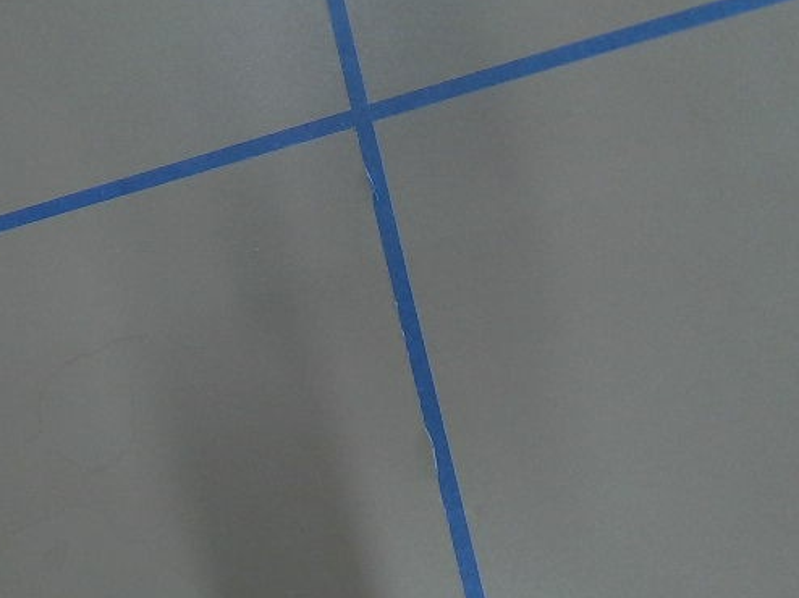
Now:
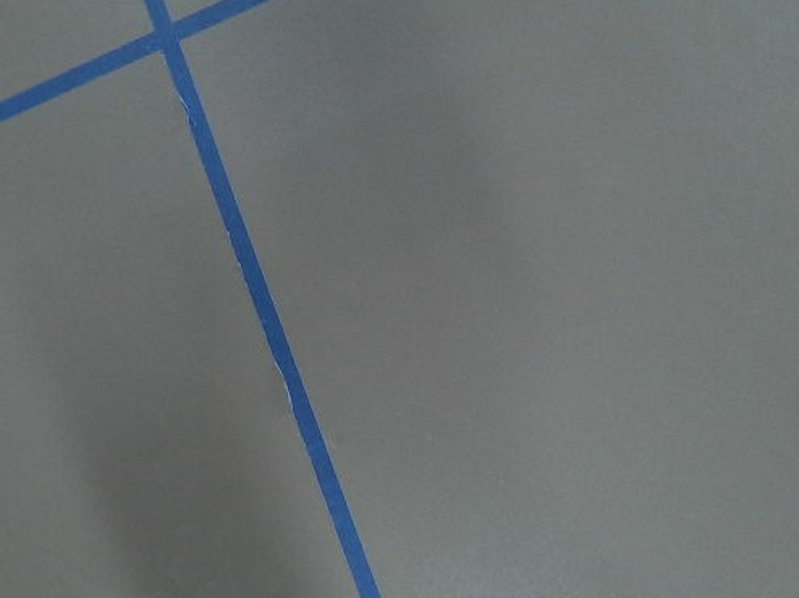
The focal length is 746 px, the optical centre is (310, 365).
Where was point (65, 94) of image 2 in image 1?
[259, 156]
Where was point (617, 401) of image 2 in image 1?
[753, 511]
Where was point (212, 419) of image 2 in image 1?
[359, 474]
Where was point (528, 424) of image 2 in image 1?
[664, 520]
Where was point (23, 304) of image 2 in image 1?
[193, 343]
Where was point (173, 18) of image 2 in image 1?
[370, 100]
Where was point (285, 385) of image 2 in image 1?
[433, 452]
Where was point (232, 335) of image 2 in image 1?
[387, 398]
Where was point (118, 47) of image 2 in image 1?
[315, 120]
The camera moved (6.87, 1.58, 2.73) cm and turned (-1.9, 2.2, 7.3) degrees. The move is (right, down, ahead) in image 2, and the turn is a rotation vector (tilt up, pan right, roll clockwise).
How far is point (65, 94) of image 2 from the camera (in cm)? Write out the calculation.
Match in image 1: (259, 156)
Lens distortion: small
Without the rotation = (259, 156) rotated by (1.9, -2.2, -7.3) degrees = (201, 138)
Shift in x = 201 − 65 = 136 px
Pixels from centre = 201 − 310 = -109 px
Depth = (focal length × move right − pixels from centre × move ahead) / shift = (746 × 6.87 − (-109) × 2.73) / 136 = (5125.02 − (-297.57)) / 136 = 5422.59 / 136 = 39.9 cm
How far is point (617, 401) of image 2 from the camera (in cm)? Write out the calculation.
Match in image 1: (753, 511)
Lens distortion: small
Without the rotation = (753, 511) rotated by (1.9, -2.2, -7.3) degrees = (726, 429)
Shift in x = 726 − 617 = 109 px
Pixels from centre = 726 − 310 = 416 px
Depth = (focal length × move right − pixels from centre × move ahead) / shift = (746 × 6.87 − 416 × 2.73) / 109 = (5125.02 − 1135.68) / 109 = 3989.34 / 109 = 36.6 cm
